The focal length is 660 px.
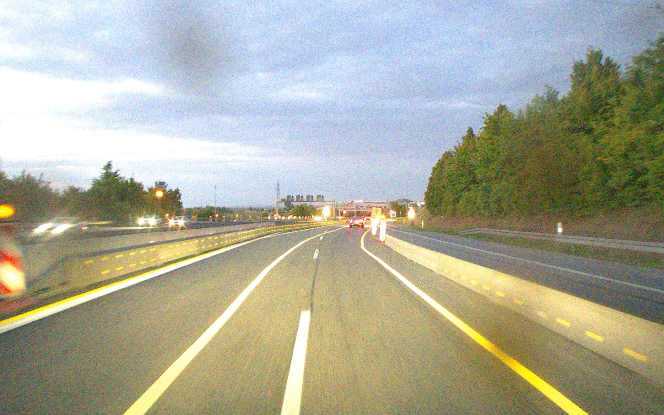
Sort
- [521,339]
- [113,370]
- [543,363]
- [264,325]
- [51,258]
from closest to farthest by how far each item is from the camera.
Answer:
[113,370] → [543,363] → [521,339] → [264,325] → [51,258]

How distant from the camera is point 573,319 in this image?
8.37 meters

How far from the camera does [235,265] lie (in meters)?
19.5

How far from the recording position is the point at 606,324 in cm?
742

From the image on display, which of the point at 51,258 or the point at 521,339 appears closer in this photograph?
the point at 521,339

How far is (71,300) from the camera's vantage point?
442 inches

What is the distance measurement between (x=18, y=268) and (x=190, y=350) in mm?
4390

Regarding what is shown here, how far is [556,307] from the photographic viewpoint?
9098 mm

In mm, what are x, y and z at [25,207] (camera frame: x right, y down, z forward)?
(-30860, -15, 66245)

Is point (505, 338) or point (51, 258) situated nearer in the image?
point (505, 338)

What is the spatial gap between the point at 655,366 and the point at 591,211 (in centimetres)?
3694

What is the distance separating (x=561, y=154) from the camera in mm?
44950

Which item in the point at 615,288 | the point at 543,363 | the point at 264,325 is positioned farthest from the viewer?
the point at 615,288

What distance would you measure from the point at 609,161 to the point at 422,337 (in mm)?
31148

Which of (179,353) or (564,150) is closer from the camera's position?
(179,353)

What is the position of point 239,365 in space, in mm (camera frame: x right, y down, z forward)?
(-924, 1514, 6583)

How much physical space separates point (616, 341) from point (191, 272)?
11902 mm

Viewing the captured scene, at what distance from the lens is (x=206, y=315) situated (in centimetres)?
1004

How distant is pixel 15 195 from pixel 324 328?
64548 millimetres

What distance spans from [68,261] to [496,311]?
881 cm

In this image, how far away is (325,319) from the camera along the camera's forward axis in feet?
31.9

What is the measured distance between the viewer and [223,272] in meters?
17.1

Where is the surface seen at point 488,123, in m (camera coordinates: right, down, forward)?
(15.67, -7.98, 65.58)
